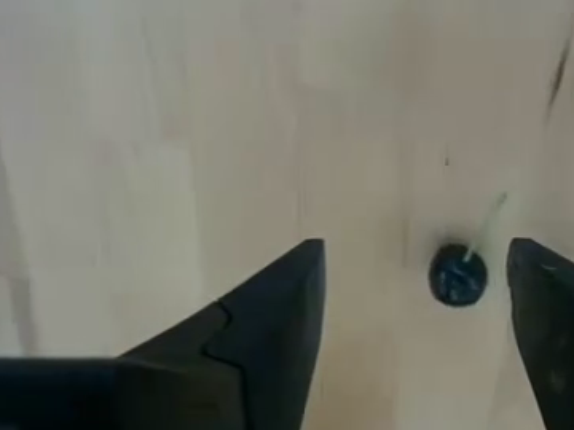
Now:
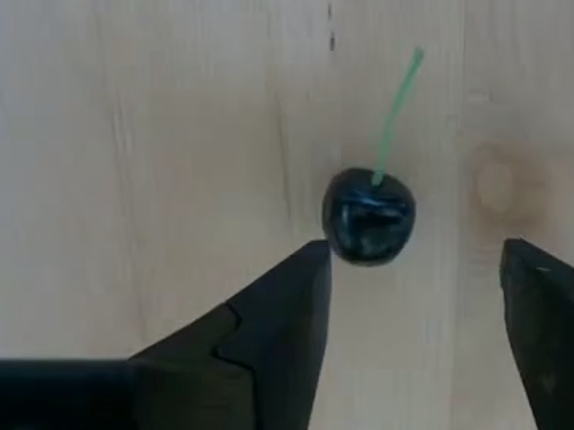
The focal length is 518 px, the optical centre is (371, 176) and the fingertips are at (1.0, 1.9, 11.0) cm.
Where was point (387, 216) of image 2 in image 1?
[469, 281]
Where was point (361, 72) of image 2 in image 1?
[465, 188]
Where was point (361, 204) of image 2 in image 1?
[453, 273]
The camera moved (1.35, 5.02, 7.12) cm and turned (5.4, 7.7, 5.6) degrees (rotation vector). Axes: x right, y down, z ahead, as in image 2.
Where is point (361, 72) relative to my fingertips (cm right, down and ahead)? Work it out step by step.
Match in image 1: (465, 188)
Lens distortion: small
With the camera's turn undone = (465, 188) rotated by (-5.4, -7.7, -5.6) degrees = (398, 231)
Shift in y = 231 - 72 = 159 px
Pixels from centre = 231 - 176 = 55 px
Depth = (focal length * move down - pixels from centre * move ahead) / shift = (518 * 5.02 - 55 * 7.12) / 159 = (2600.36 - 391.6) / 159 = 2208.76 / 159 = 13.9 cm
Right of the camera = (x - centre x) * depth / focal length = (361 - 371) * 13.9 / 518 = -0.3 cm
Down from the camera = (y - centre y) * depth / focal length = (72 - 176) * 13.9 / 518 = -2.8 cm
From the fingertips = (right, down, depth) - fingertips = (-0.3, -2.8, 13.9) - (1.0, 1.9, 11.0) = (-1.3, -4.7, 2.9) cm
Would the fingertips close on that exact spot? no
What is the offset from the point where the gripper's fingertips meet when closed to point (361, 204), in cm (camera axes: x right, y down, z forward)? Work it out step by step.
Match in image 1: (453, 273)
Lens distortion: small
With the camera's turn undone = (453, 273) rotated by (-5.4, -7.7, -5.6) degrees = (395, 318)
Shift in y = 318 - 204 = 114 px
Pixels from centre = 318 - 176 = 142 px
Depth = (focal length * move down - pixels from centre * move ahead) / shift = (518 * 5.02 - 142 * 7.12) / 114 = (2600.36 - 1011.04) / 114 = 1589.32 / 114 = 13.9 cm
Right of the camera = (x - centre x) * depth / focal length = (361 - 371) * 13.9 / 518 = -0.3 cm
Down from the camera = (y - centre y) * depth / focal length = (204 - 176) * 13.9 / 518 = 0.8 cm
From the fingertips = (right, down, depth) - fingertips = (-0.3, 0.8, 13.9) - (1.0, 1.9, 11.0) = (-1.3, -1.1, 2.9) cm
Would the fingertips close on that exact spot? no
